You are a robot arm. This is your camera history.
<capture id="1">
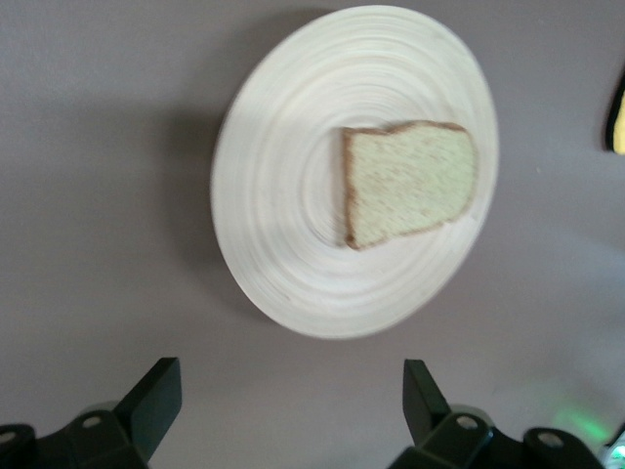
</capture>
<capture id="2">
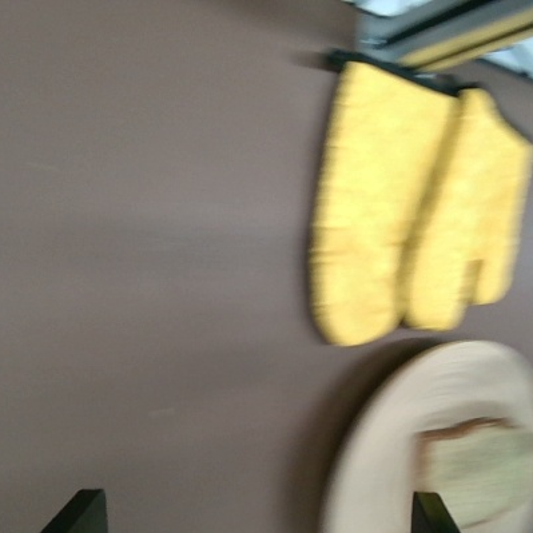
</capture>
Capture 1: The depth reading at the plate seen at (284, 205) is 14 inches.
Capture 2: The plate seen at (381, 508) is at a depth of 20 inches.
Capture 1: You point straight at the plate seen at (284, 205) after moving 1 inch left and 3 inches up.
